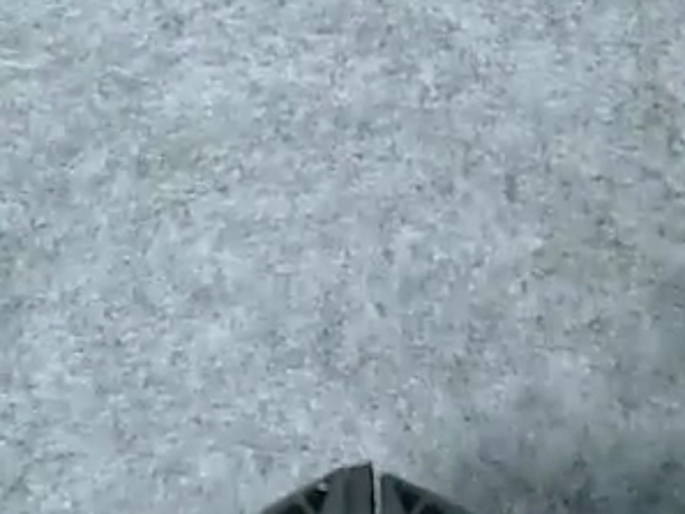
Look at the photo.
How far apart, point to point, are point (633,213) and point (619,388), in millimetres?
The vector from point (633,213) to point (619,388) has a length of 37 mm.
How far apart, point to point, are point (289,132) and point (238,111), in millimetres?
The vector from point (289,132) to point (238,111) has a length of 12 mm.
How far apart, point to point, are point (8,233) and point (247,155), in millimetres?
The vector from point (8,233) to point (247,155) has a length of 49 mm.
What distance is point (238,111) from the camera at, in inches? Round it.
The distance from the camera to point (238,111) is 9 in.
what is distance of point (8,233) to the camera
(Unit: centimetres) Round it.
Relative to the camera, point (8,233) sits at a depth of 21 cm.
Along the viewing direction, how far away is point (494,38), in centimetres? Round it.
The camera is separated from point (494,38) by 22 cm.
